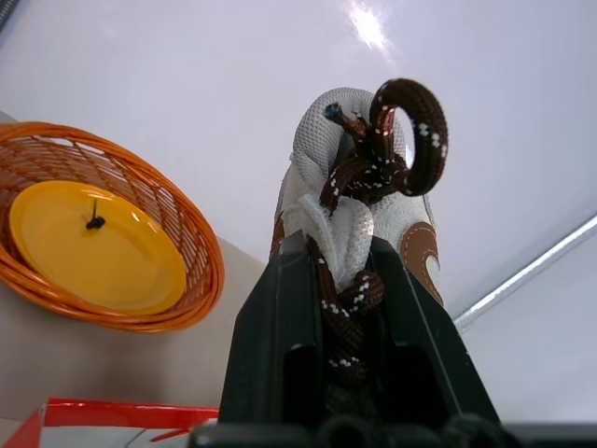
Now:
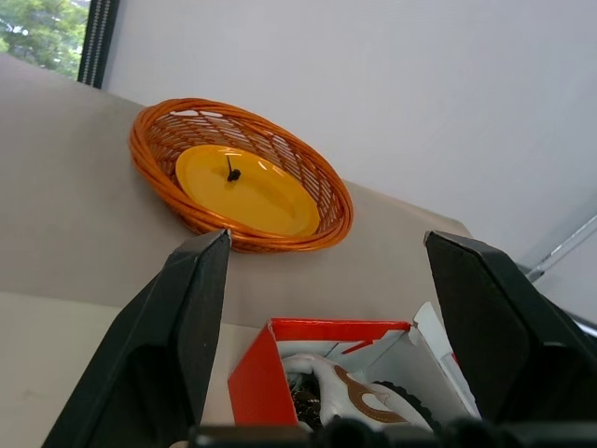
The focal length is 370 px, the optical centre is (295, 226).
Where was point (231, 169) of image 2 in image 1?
[95, 215]
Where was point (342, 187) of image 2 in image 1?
[219, 259]
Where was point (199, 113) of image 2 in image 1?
[74, 144]
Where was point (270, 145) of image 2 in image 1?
[154, 196]
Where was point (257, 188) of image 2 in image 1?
[123, 241]
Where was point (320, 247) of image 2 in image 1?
[169, 328]
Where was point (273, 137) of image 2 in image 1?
[159, 189]
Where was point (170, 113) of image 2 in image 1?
[33, 136]
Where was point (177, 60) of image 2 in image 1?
[83, 76]
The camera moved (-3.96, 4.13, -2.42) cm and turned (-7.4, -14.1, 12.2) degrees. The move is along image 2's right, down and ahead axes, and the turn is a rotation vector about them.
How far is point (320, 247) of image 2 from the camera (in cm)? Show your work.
Match in image 1: (169, 328)
Lens distortion: small
Without the rotation = (169, 328) rotated by (7.4, 14.1, -12.2) degrees = (284, 288)
Parallax in y = 288 - 247 = 41 px
Pixels from centre = 288 - 226 = 62 px
Depth = (focal length * move down - pixels from centre * move ahead) / parallax = (370 * 4.13 - 62 * (-2.42)) / 41 = (1528.1 - (-150.04)) / 41 = 1678.14 / 41 = 40.9 cm
